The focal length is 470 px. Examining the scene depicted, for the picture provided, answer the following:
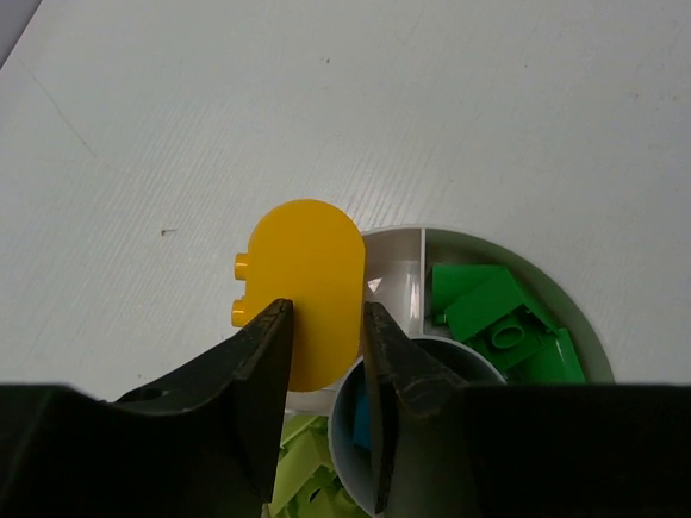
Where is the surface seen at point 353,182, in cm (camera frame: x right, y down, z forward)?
(0.5, -4.7, 28.9)

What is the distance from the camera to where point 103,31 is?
32.3 cm

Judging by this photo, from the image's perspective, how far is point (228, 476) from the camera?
70 millimetres

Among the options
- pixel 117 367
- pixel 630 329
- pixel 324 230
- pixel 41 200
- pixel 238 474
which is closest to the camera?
pixel 238 474

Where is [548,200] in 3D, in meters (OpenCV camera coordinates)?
(0.120, -0.035, 0.277)

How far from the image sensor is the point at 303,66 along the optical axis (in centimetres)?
30.5

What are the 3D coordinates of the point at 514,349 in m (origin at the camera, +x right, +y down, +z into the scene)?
(0.069, 0.037, 0.191)

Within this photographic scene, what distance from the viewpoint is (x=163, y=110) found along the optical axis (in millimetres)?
308

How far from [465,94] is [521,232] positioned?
0.094 metres

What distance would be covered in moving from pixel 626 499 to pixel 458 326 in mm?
161

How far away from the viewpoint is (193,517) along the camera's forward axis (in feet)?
0.207

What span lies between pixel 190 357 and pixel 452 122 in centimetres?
21.5

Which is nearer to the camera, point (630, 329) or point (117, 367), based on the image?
point (630, 329)

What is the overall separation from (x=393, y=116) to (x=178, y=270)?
0.543ft

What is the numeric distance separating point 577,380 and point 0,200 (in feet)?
1.167

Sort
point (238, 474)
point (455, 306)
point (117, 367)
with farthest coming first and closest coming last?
point (117, 367), point (455, 306), point (238, 474)

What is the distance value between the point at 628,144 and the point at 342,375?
236 millimetres

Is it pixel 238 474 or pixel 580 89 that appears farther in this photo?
pixel 580 89

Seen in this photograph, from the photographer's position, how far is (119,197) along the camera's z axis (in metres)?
0.301

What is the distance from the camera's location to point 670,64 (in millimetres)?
284

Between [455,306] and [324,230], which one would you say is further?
[455,306]

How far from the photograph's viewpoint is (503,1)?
30.1 centimetres

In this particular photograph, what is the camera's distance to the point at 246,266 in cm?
15.6
